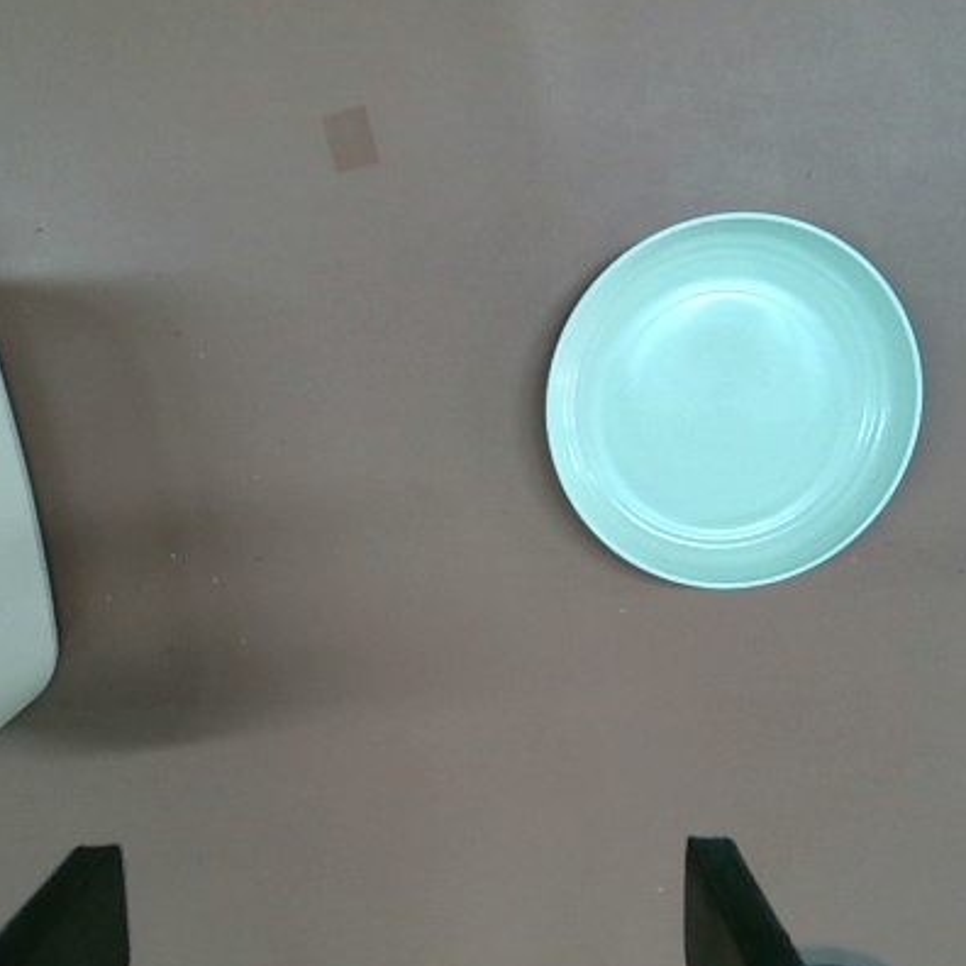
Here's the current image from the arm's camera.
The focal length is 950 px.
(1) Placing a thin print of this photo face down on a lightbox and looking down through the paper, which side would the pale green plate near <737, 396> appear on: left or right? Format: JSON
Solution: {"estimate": "left"}
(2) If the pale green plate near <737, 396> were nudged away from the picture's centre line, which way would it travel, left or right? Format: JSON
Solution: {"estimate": "right"}
